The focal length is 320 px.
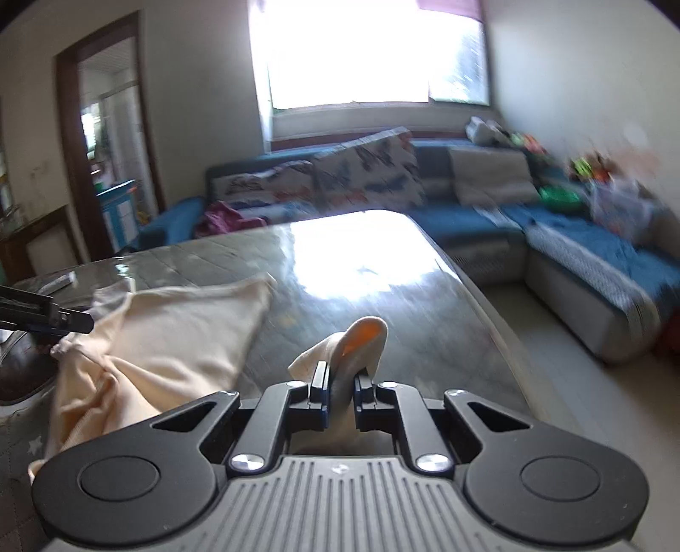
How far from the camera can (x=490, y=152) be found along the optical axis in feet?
5.613

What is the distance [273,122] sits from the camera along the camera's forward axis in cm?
223.3

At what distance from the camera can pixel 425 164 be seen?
180.0 centimetres

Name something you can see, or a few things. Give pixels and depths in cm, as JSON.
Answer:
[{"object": "blue corner sofa", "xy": [552, 237], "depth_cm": 120.3}]

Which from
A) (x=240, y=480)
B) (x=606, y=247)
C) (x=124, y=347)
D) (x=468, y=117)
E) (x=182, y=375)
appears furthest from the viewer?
(x=468, y=117)

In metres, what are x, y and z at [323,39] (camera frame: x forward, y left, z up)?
(2.007, 0.134, 2.134)

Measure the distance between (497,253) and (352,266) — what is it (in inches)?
48.80

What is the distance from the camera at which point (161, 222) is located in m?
1.282

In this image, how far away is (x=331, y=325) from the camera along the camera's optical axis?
30.3cm

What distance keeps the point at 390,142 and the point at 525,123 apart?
4.480 ft

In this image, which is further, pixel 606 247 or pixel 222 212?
pixel 222 212

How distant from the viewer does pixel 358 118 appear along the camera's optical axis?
2.291m

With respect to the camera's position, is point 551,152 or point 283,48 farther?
point 283,48

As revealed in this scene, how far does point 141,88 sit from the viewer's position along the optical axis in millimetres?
1441

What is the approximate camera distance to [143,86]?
1436mm

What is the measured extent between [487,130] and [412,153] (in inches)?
25.91

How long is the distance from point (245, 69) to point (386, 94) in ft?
4.241

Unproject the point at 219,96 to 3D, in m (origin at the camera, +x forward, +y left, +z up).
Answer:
(1.594, 0.749, 1.241)
